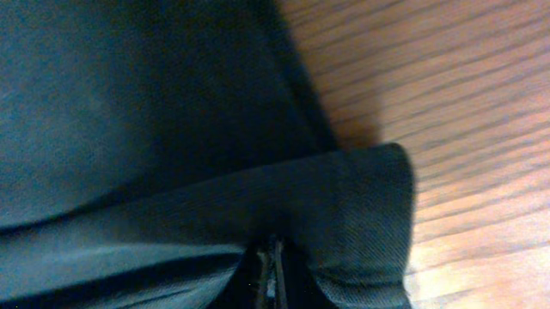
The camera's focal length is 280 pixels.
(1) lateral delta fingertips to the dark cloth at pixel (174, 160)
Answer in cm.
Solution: left: 3.0 centimeters
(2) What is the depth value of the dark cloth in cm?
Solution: roughly 8.7 centimeters
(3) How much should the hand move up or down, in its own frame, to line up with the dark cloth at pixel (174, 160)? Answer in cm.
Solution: up: 3.3 centimeters
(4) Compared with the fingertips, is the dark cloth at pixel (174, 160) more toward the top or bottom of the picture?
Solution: top
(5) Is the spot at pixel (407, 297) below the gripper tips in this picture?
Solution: yes
